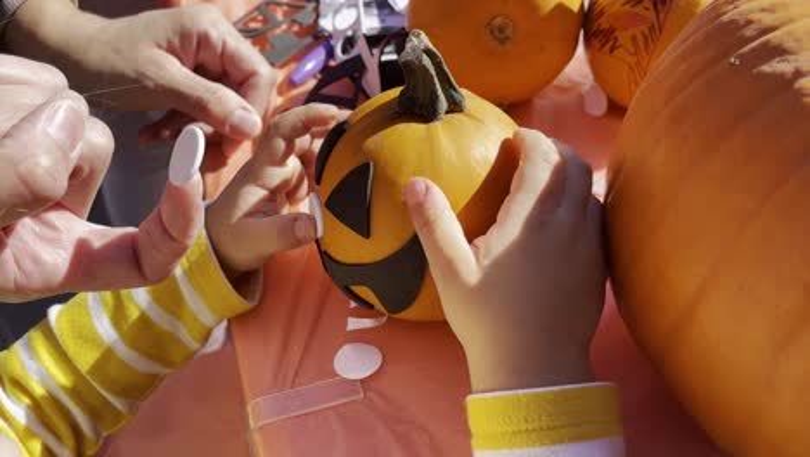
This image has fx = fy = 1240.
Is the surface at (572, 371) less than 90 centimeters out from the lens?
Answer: Yes.
